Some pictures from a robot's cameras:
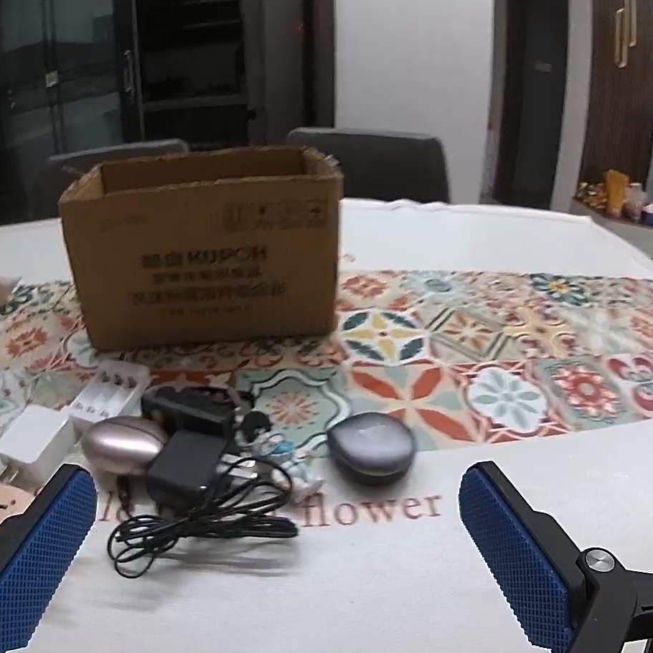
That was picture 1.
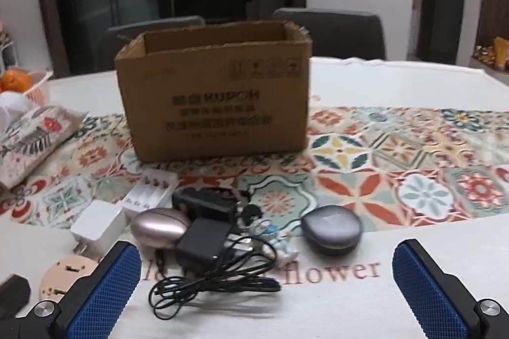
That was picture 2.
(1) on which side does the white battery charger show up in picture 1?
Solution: Left.
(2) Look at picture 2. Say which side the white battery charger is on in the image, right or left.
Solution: Left.
